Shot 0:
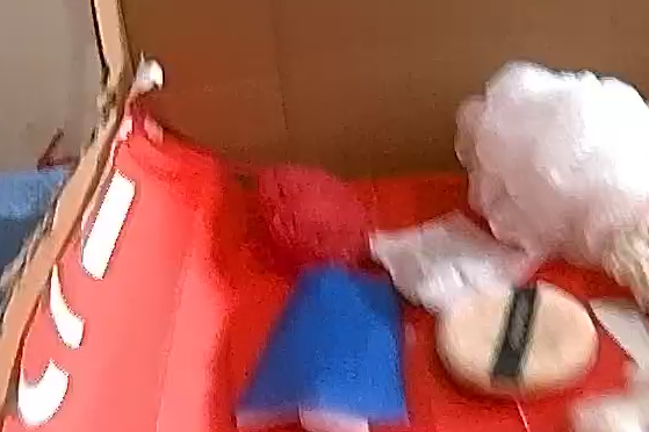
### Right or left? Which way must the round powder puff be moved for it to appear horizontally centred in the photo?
left

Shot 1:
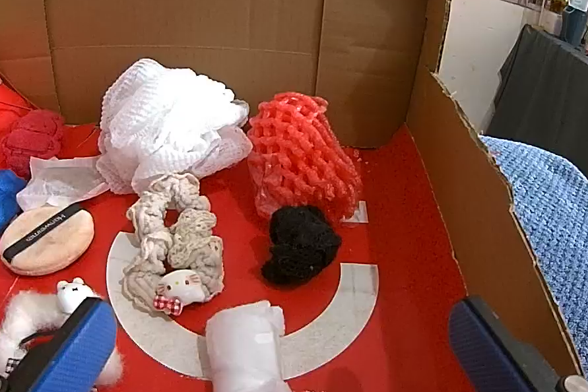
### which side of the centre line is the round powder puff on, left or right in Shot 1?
left

